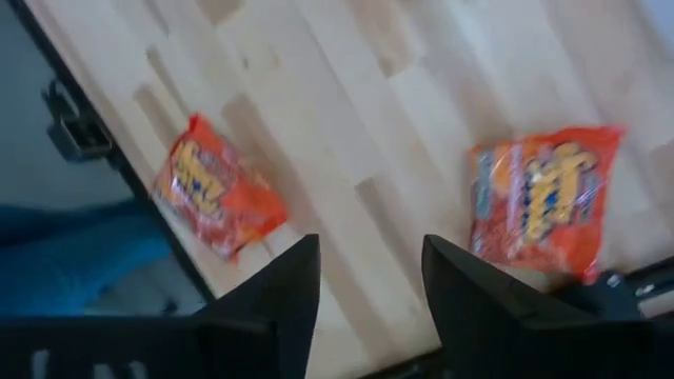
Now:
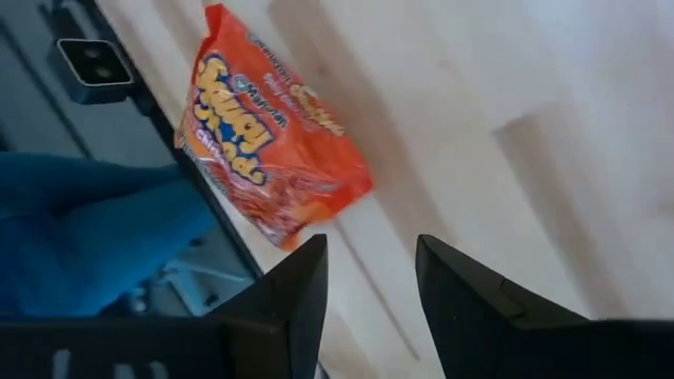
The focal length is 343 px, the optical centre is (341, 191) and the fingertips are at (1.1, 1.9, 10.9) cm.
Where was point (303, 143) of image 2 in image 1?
[246, 193]
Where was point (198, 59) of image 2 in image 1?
[179, 141]
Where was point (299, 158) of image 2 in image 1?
[243, 202]
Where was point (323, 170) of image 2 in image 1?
[258, 209]
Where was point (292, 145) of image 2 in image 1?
[239, 195]
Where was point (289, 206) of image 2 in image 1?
[235, 233]
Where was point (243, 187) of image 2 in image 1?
[204, 221]
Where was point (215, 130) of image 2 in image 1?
[187, 184]
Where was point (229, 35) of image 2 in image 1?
[201, 129]
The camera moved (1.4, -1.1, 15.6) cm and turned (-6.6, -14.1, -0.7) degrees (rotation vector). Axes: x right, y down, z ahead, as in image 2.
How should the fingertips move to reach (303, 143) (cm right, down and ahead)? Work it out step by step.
Match in image 1: (246, 193)
Lens distortion: small
With the camera's turn undone = (246, 193) rotated by (6.6, 14.1, 0.7) degrees = (333, 153)
Shift in x = 333 - 303 = 30 px
Pixels from centre = 333 - 341 = -8 px
Depth = (focal length * move right - pixels from centre * move ahead) / shift = (343 * 1.4 - (-8) * 15.6) / 30 = (480.2 - (-124.8)) / 30 = 605 / 30 = 20.2 cm
Right of the camera = (x - centre x) * depth / focal length = (303 - 341) * 20.2 / 343 = -2.2 cm
Down from the camera = (y - centre y) * depth / focal length = (143 - 191) * 20.2 / 343 = -2.8 cm
From the fingertips = (right, down, depth) - fingertips = (-2.2, -2.8, 20.2) - (1.1, 1.9, 10.9) = (-3.3, -4.7, 9.3) cm
Would the fingertips close on that exact spot? no
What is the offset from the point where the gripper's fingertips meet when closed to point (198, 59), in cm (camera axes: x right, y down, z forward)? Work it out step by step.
Match in image 1: (179, 141)
Lens distortion: small
With the camera's turn undone = (179, 141) rotated by (6.6, 14.1, 0.7) degrees = (272, 104)
Shift in x = 272 - 198 = 74 px
Pixels from centre = 272 - 341 = -69 px
Depth = (focal length * move right - pixels from centre * move ahead) / shift = (343 * 1.4 - (-69) * 15.6) / 74 = (480.2 - (-1076.4)) / 74 = 1556.6 / 74 = 21.0 cm
Right of the camera = (x - centre x) * depth / focal length = (198 - 341) * 21.0 / 343 = -8.8 cm
Down from the camera = (y - centre y) * depth / focal length = (59 - 191) * 21.0 / 343 = -8.1 cm
From the fingertips = (right, down, depth) - fingertips = (-8.8, -8.1, 21.0) - (1.1, 1.9, 10.9) = (-9.9, -10.0, 10.1) cm
Would the fingertips close on that exact spot? no
